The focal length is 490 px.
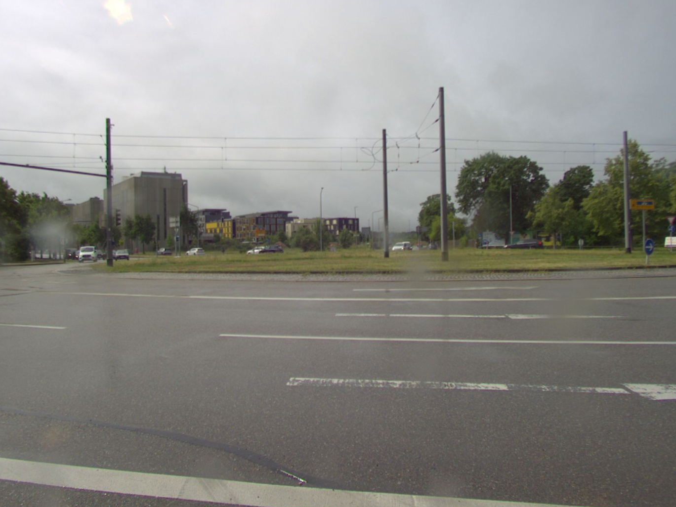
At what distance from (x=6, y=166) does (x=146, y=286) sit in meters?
16.6

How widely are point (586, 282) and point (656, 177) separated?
5667 centimetres

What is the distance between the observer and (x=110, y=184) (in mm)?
28223

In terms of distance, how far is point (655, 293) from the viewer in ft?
38.1

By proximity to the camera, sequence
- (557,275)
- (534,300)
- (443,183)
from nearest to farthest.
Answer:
(534,300) → (557,275) → (443,183)

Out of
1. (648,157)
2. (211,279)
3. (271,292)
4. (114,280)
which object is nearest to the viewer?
(271,292)

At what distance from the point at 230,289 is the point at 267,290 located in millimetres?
1181

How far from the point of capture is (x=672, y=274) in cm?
1636

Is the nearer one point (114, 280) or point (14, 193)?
point (114, 280)

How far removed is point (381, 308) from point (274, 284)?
6450 millimetres

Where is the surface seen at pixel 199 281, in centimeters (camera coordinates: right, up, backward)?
(-486, -96, -1692)

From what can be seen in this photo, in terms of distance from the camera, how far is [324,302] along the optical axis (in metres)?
11.0

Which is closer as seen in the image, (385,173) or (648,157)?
(385,173)

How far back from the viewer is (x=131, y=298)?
12.1 meters

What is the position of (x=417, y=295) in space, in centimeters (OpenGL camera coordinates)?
(183, -95, -1173)

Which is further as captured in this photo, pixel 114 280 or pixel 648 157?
pixel 648 157

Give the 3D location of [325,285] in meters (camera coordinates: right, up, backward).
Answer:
(-0.40, -0.93, -14.75)

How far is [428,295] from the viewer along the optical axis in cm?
1202

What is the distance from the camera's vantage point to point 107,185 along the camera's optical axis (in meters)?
28.1

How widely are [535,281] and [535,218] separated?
5978cm

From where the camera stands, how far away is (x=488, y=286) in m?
13.8

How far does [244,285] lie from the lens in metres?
15.1

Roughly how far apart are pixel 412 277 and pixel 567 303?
6.52 meters
